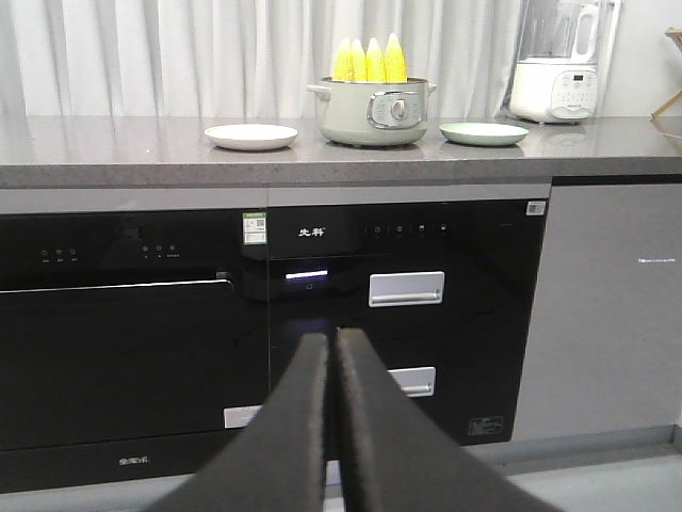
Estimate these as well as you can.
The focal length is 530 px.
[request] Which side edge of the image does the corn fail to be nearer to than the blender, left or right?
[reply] right
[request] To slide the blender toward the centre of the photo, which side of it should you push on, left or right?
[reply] right
